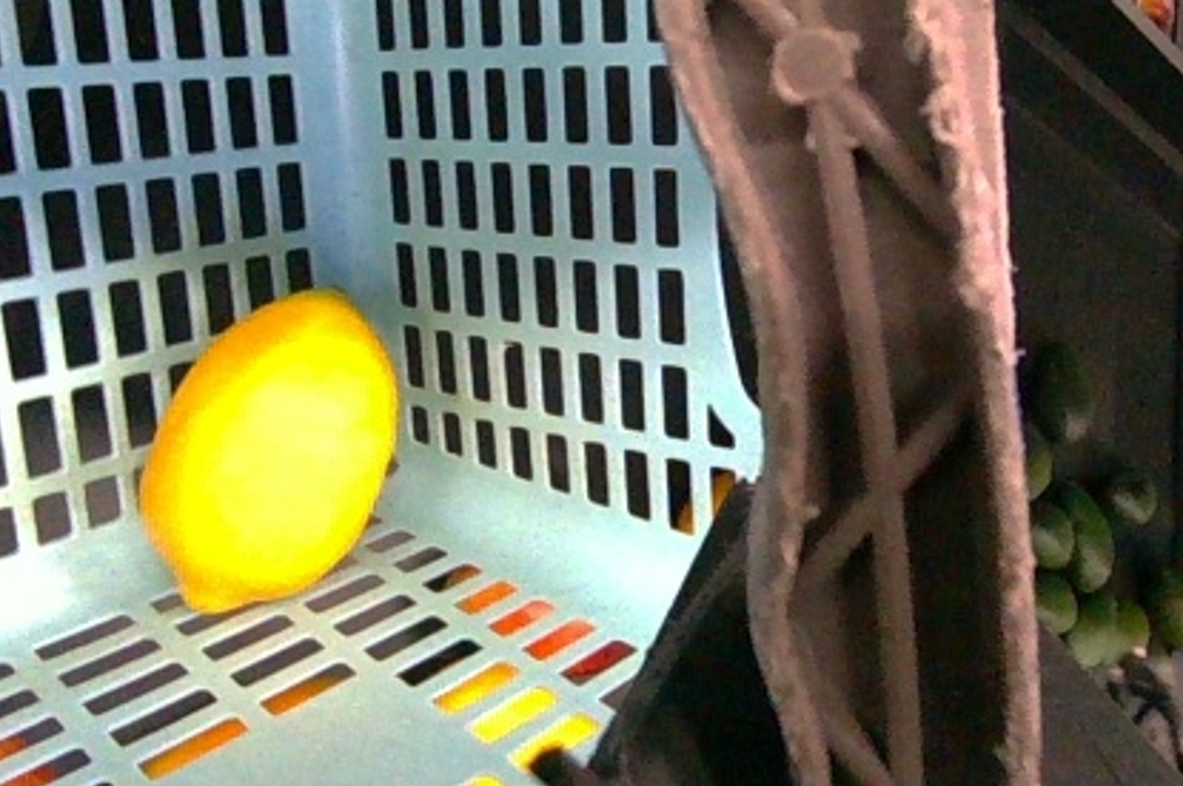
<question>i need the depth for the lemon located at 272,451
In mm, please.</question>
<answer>288 millimeters</answer>
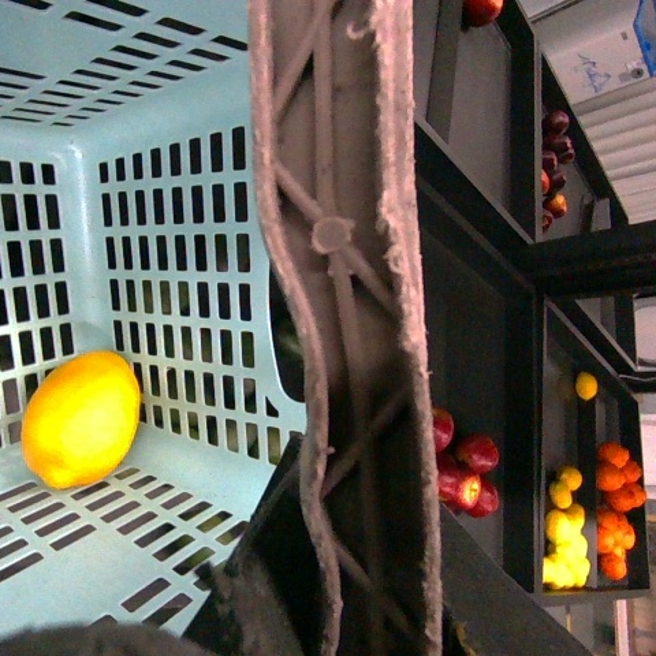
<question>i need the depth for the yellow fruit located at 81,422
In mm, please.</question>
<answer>300 millimeters</answer>
